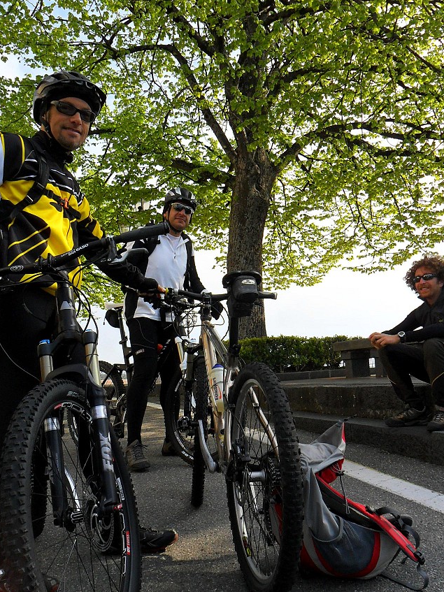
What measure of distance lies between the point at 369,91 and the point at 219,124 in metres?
3.88

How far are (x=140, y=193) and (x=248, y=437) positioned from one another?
12924 millimetres

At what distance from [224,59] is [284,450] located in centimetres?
1089

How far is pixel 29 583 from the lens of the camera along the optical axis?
1436 mm

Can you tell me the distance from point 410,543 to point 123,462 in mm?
1192

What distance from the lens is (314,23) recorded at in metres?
11.3

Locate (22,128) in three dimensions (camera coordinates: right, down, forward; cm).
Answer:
(-507, -423, 1379)

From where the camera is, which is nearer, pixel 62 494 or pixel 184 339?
pixel 62 494

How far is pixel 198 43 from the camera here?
12691 millimetres

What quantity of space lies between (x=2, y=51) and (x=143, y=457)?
41.5ft

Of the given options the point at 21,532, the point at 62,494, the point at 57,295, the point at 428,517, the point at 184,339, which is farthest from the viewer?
the point at 184,339

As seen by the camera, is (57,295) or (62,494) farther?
(57,295)

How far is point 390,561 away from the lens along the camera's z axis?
2.12 m

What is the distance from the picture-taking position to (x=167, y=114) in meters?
13.9

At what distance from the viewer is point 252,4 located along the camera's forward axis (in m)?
10.9

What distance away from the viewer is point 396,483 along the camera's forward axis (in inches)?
142

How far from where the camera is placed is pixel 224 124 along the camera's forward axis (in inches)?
562

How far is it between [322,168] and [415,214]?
3604 millimetres

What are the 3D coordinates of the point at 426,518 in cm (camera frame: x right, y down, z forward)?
(113, 123, 288)

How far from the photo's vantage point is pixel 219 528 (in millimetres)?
2965

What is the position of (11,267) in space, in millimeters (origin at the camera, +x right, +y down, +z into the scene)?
(-747, -101, 1918)

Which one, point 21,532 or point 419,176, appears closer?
point 21,532

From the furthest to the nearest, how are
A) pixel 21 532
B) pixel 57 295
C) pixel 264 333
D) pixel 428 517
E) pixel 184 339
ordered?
pixel 264 333, pixel 184 339, pixel 428 517, pixel 57 295, pixel 21 532
